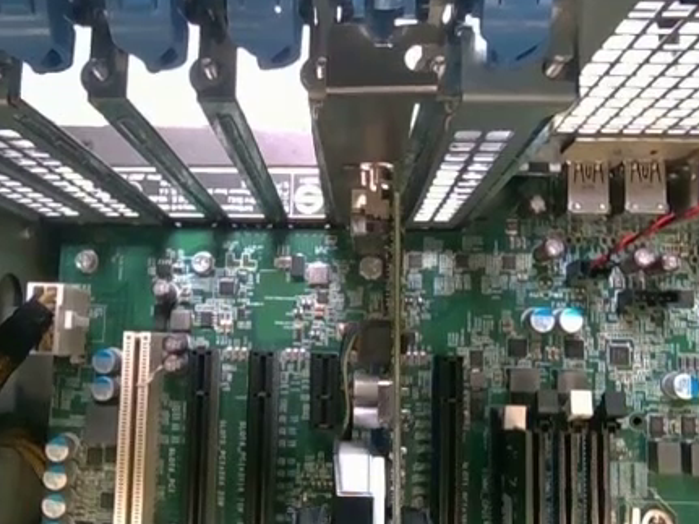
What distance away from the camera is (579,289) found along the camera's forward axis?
0.221m

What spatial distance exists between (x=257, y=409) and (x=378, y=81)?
0.434ft

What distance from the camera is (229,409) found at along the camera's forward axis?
214mm

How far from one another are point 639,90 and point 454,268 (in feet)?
0.274

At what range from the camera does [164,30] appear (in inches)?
4.15

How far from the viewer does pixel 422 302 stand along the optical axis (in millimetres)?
220

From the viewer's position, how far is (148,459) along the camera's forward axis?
8.02 inches

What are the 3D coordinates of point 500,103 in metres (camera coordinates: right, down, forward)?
(0.027, -0.028, 0.117)

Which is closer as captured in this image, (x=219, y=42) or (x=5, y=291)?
(x=219, y=42)

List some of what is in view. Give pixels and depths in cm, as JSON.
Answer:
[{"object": "motherboard", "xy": [278, 279], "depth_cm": 22.2}]

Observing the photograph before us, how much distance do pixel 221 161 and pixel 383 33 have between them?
2.41 inches

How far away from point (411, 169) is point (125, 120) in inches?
2.69

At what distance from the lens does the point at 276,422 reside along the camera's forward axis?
213mm

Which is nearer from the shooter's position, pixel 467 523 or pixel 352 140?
pixel 352 140

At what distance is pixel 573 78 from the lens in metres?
0.116

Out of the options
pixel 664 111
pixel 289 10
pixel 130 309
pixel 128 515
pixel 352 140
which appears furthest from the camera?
pixel 130 309

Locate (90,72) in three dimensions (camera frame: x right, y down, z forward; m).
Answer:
(-0.048, -0.035, 0.116)

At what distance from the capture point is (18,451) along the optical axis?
203mm
